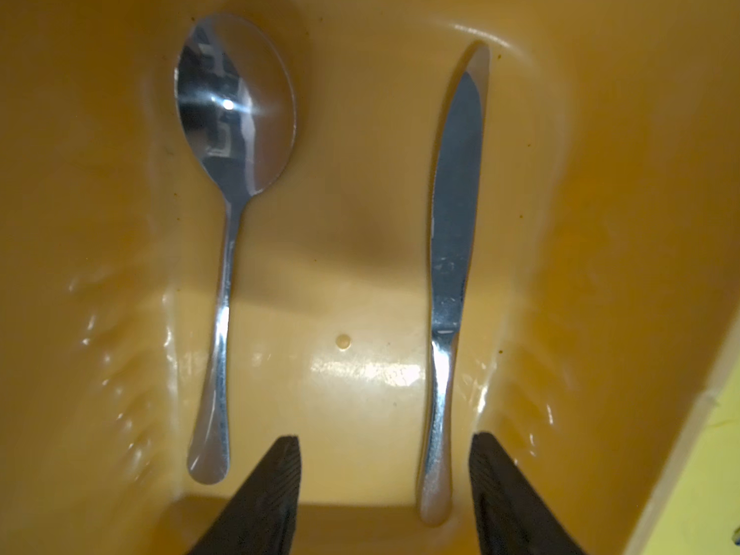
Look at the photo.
* **the knife offset left or right of the jaws:** Right 29 mm
* **finger-to-spoon gap:** 91 mm
* **the knife above/below tool axis (wrist cam):** Up 32 mm
* **gripper advance to level with the knife:** 53 mm
